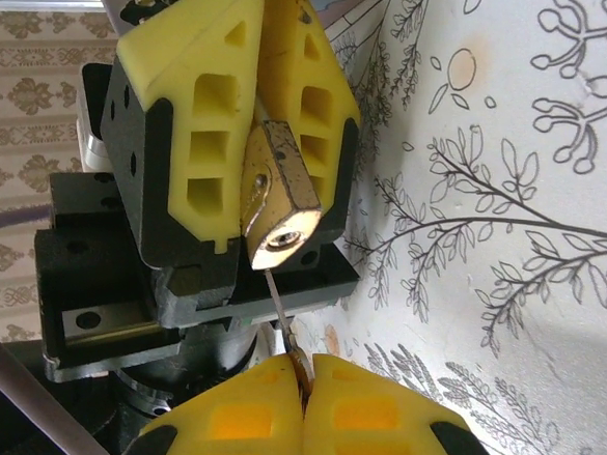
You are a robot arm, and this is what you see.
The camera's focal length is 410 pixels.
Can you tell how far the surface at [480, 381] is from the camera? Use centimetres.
9.9 centimetres

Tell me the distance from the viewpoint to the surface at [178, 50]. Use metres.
0.085 metres

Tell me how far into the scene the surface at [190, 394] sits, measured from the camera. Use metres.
0.145 metres

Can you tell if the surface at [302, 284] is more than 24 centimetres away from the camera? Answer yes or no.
no

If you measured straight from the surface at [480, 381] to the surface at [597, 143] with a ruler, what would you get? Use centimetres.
6.2 centimetres

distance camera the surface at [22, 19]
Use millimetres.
716 millimetres

